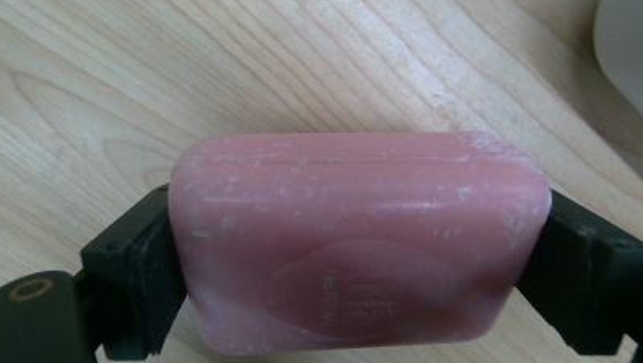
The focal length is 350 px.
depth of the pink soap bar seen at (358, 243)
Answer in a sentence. It's 6.4 cm away.
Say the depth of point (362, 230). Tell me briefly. Estimated at 6.3 cm.
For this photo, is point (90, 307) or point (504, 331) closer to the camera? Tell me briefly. Going with point (90, 307).
